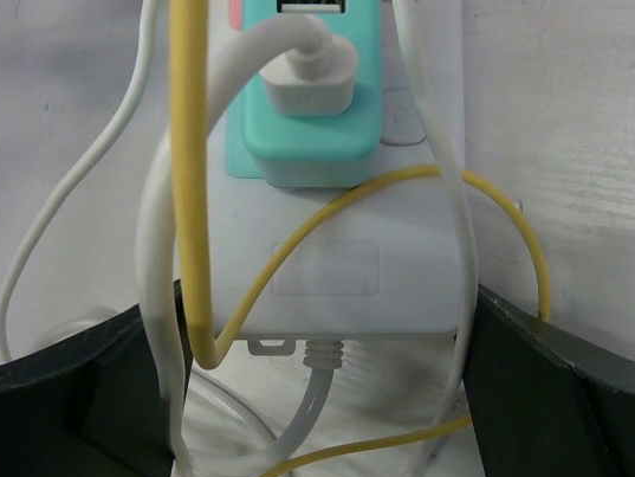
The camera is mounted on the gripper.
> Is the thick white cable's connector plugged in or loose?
It is plugged in.
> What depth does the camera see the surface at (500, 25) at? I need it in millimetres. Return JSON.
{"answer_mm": 144}
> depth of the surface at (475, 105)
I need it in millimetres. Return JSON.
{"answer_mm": 148}
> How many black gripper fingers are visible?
There are two black gripper fingers visible.
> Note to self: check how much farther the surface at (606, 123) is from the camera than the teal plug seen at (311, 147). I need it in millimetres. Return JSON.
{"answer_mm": 42}
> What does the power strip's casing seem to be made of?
Hard plastic
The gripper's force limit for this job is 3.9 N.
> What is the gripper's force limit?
The gripper's force limit is 3.9 N.
